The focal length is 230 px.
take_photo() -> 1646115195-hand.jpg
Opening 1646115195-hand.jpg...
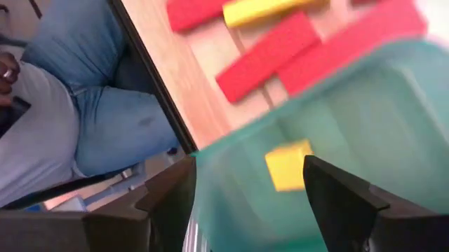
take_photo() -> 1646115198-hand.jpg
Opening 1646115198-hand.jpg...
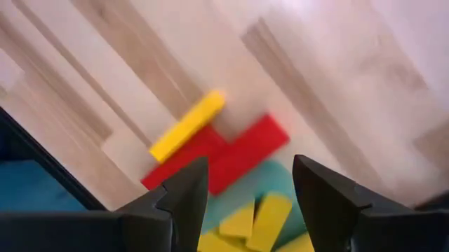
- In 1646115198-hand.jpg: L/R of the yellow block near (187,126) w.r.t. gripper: left
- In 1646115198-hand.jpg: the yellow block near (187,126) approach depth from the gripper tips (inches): 3.1
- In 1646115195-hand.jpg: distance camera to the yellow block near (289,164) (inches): 7.7
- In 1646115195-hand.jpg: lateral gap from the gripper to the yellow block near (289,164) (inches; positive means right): 1.6
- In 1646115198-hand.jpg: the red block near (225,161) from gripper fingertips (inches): 3.7
